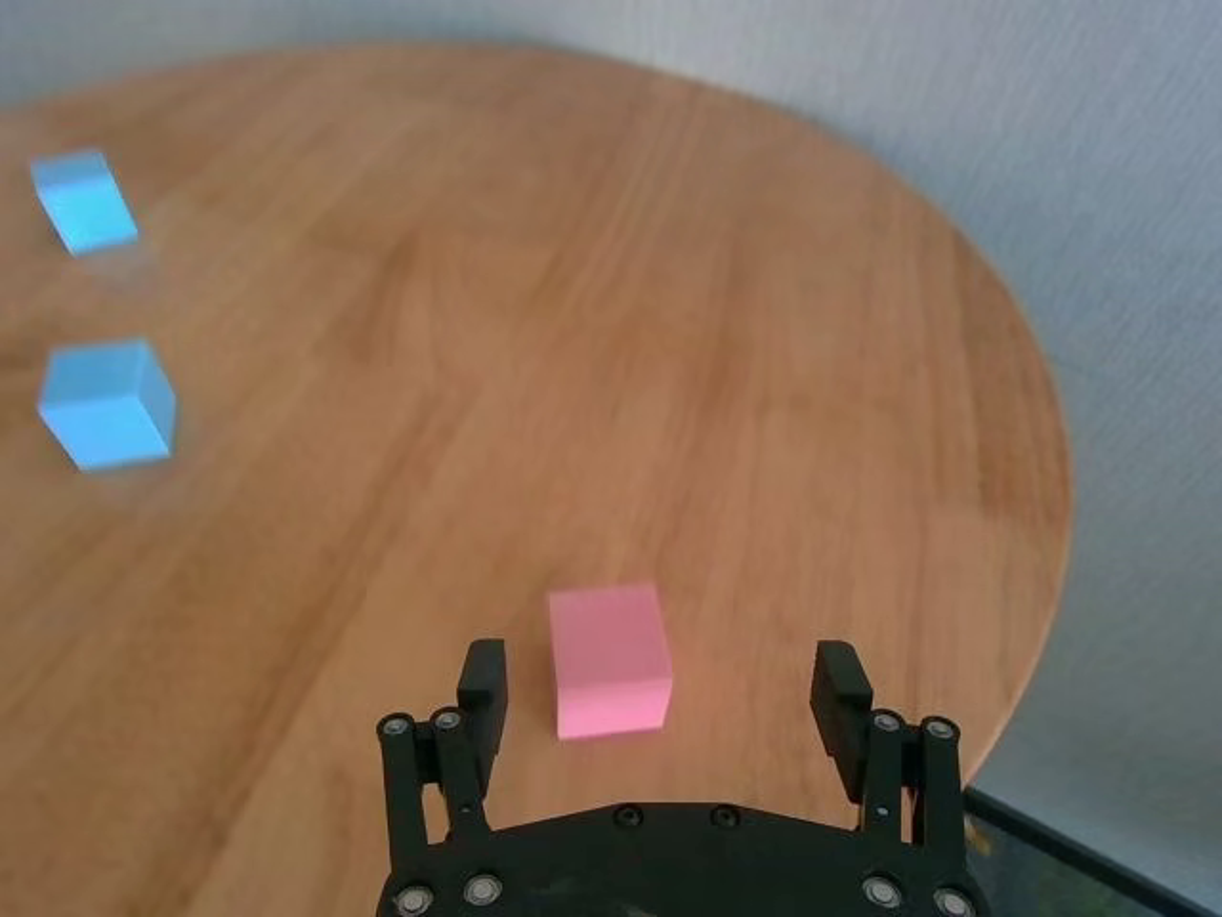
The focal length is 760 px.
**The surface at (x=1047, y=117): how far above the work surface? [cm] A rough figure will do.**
It's 3 cm up.

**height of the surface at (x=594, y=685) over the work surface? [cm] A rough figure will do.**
Its height is 3 cm.

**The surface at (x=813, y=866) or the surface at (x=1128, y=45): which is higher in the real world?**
The surface at (x=813, y=866) is higher.

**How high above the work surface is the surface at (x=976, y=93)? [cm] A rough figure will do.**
It's 3 cm up.

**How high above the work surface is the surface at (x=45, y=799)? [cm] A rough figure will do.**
Its height is 0 cm.

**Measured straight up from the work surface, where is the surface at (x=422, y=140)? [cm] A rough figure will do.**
Its height is 0 cm.

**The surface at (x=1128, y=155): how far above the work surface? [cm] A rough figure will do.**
Its height is 2 cm.

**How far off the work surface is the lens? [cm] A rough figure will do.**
The camera is at 21 cm.

